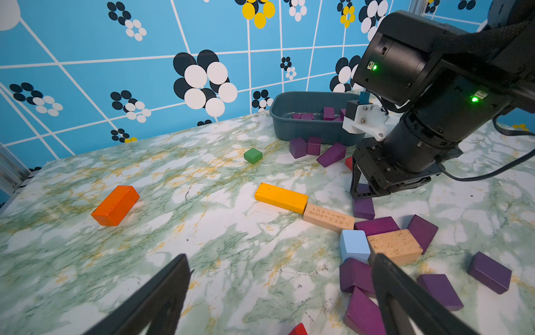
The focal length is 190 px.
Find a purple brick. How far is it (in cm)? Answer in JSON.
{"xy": [435, 284], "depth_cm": 21.9}
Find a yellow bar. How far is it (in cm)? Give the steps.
Location: (290, 200)
Endpoints: (257, 190), (306, 205)
Size in pixels = sqrt((306 - 257)^2 + (205 - 190)^2) = 51 px
True size ≈ 9.0 cm
Depth = focal length * true size / size in pixels = 190 * 9.0 / 51 = 33.5 cm
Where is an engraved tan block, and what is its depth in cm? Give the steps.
Location: (396, 243)
Endpoints: (370, 252), (419, 245)
Size in pixels = sqrt((419 - 370)^2 + (252 - 245)^2) = 49 px
True size ≈ 6.3 cm
Depth = focal length * true size / size in pixels = 190 * 6.3 / 49 = 24.4 cm
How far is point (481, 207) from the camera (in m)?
0.306
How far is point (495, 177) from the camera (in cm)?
35.4
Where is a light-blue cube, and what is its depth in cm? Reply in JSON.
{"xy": [354, 241], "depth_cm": 24.6}
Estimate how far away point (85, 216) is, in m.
0.332
